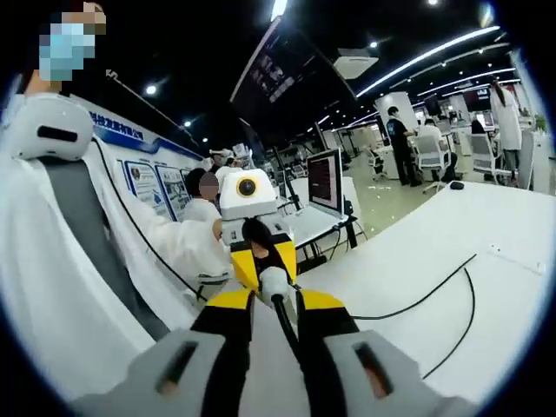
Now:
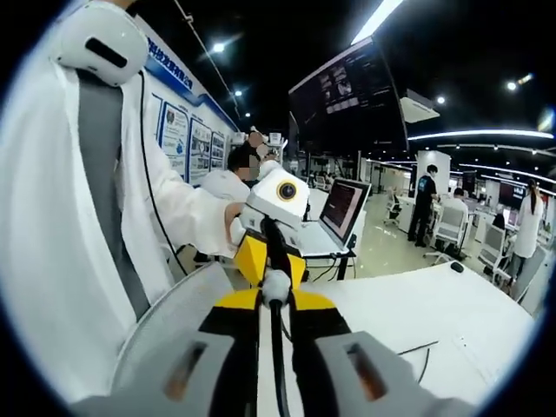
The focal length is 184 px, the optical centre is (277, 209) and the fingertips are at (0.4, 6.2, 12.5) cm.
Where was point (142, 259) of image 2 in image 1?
[161, 305]
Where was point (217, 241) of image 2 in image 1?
[218, 257]
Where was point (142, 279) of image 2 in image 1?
[166, 323]
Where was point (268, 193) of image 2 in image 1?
[233, 198]
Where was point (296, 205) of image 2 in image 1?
[263, 194]
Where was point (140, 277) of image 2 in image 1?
[163, 321]
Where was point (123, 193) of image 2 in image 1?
[122, 251]
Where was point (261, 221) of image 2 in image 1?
[242, 227]
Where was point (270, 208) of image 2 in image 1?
[243, 210]
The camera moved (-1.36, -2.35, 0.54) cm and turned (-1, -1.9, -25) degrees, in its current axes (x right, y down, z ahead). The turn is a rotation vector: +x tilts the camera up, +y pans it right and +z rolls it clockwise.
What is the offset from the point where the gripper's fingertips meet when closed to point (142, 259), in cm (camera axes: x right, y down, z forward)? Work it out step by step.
Match in image 1: (161, 305)
Lens distortion: too large to triangulate
Depth ≈ 20.1 cm
Right of the camera ≈ -19.3 cm
Down from the camera ≈ 7.1 cm
Offset = (right, down, depth) − fingertips = (-19.3, 7.1, 20.1) − (0.4, 6.2, 12.5) = (-19.7, 0.9, 7.6) cm
Between the fingers? no
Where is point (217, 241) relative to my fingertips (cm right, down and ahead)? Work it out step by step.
Match in image 1: (218, 257)
Lens distortion: small
Corrected for the turn = (218, 257) rotated by (1, 1.9, 25) degrees = (211, 226)
Parallax in y = 226 − 241 = -15 px
Pixels from centre = 226 − 209 = 17 px
Depth = (focal length × move down − pixels from centre × move ahead) ÷ parallax = (184 × (-2.35) − 17 × 0.54) ÷ (-15) = (-432.4 − 9.18) ÷ (-15) = -441.58 ÷ (-15) = 29.4 cm
Right of the camera ≈ -10.1 cm
Down from the camera ≈ 5.3 cm
Offset = (right, down, depth) − fingertips = (-10.1, 5.3, 29.4) − (0.4, 6.2, 12.5) = (-10.5, -0.9, 16.9) cm
Between the fingers? no
